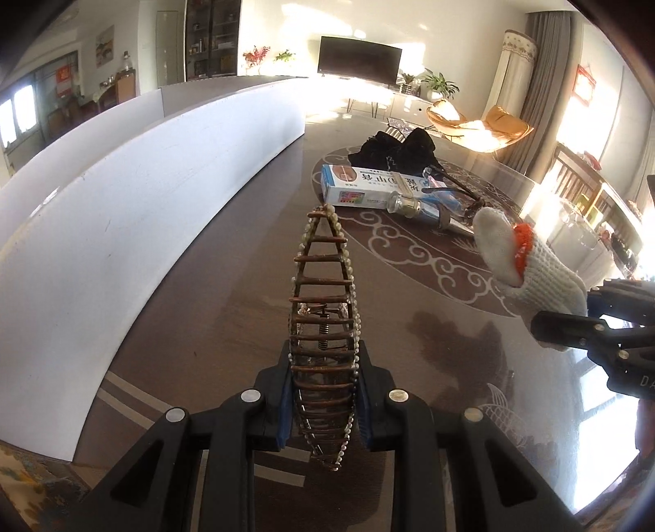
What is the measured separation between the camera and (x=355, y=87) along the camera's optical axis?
2.330 m

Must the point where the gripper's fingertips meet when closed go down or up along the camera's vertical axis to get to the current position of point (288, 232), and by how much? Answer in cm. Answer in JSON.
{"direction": "up", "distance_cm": 7.6}

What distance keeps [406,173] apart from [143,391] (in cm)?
31.8

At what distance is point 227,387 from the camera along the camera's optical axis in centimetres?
12.8

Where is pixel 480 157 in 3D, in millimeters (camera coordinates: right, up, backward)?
(403, 319, -498)

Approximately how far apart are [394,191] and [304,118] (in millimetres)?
248

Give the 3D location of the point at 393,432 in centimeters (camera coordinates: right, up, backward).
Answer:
(2.1, -4.5, -6.3)

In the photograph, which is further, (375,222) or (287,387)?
(375,222)

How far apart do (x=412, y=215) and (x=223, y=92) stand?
1.403ft

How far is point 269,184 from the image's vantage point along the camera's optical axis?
0.852ft

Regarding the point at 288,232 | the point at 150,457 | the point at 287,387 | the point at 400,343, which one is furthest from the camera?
the point at 288,232

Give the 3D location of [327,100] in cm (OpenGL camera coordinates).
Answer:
(4.5, 221.4, -251.2)

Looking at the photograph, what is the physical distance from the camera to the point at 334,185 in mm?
226

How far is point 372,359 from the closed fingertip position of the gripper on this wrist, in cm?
3.8

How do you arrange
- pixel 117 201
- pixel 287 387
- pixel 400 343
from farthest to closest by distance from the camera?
pixel 400 343
pixel 117 201
pixel 287 387

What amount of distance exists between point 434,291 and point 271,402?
0.154 meters

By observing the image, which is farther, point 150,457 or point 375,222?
point 375,222

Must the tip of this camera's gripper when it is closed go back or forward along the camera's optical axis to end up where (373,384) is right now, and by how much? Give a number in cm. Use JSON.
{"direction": "back", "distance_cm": 4.8}

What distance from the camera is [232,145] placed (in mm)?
205

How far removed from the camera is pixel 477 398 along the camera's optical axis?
0.440ft

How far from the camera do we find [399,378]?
142 mm

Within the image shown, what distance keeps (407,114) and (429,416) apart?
3.249 metres

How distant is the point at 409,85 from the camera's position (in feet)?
7.345

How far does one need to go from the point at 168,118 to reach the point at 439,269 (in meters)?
0.242

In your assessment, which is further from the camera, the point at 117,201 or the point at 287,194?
the point at 287,194

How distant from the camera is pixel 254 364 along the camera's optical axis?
139 millimetres

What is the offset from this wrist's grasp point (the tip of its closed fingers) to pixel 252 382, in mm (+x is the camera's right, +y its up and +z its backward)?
(-41, -23, -2)
